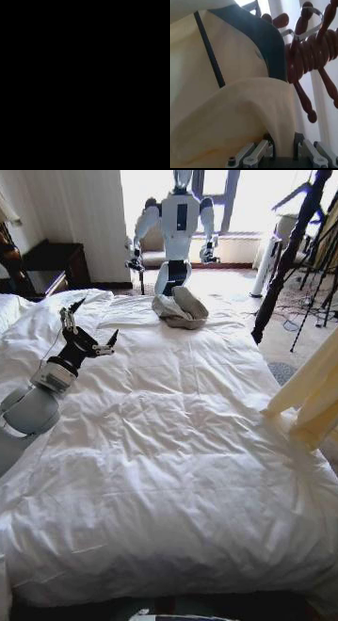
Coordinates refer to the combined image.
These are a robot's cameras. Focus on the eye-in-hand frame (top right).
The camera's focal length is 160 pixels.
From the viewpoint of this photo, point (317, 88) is 2.995m away.
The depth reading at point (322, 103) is 3.069m.
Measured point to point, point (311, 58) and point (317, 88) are 2.764m apart.
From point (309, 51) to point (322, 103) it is 2.910m.
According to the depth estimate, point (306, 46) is 0.450m from the camera.
